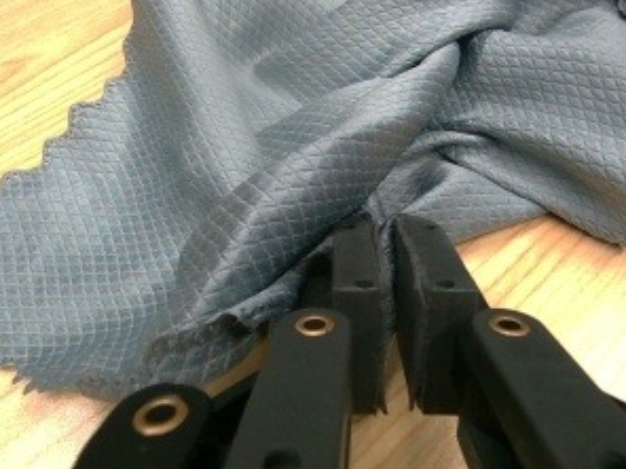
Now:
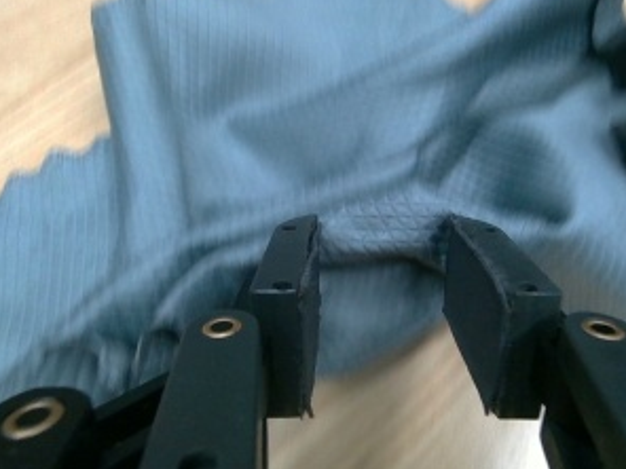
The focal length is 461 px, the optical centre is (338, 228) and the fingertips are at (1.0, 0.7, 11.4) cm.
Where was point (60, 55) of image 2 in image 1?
[94, 26]
